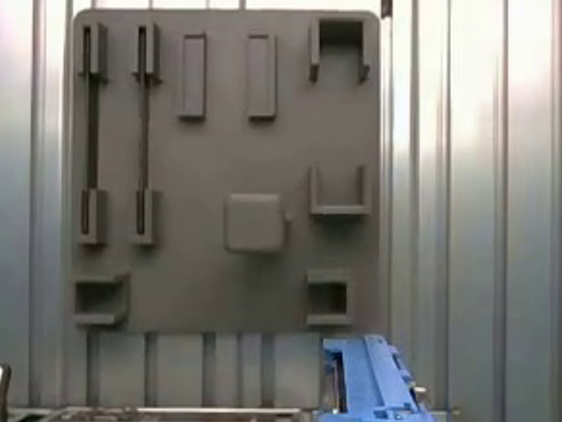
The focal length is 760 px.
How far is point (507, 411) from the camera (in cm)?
52.2
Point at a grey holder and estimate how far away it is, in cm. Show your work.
Position in the image: (228, 124)
Edge pixels: (226, 12), (226, 330)
Size in the image = 330 - 12 = 318 px
Actual size ≈ 21.4 cm
Distance from the camera = focal length * actual size / size in the image = 760 * 21.4 / 318 = 51.1 cm
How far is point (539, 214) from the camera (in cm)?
52.4
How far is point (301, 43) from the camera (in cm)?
51.4
